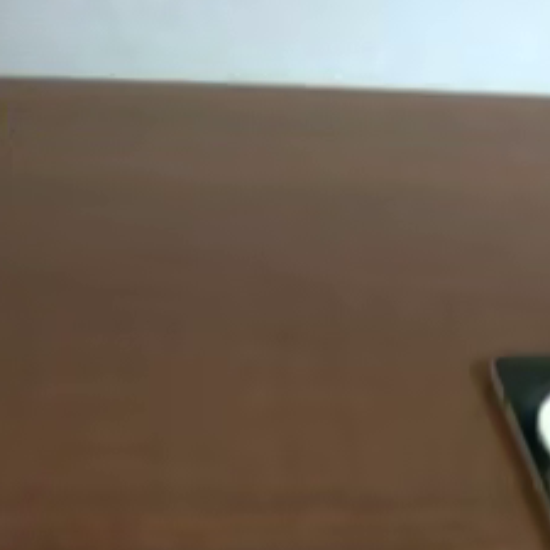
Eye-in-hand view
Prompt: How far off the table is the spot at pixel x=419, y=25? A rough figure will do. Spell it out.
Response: five centimetres

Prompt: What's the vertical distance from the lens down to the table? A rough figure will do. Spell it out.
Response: twenty-two centimetres

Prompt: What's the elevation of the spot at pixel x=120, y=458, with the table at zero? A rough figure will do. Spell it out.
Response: zero centimetres

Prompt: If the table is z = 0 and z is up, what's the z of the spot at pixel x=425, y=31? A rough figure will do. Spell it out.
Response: four centimetres

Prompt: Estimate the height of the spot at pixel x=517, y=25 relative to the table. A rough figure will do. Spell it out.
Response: five centimetres

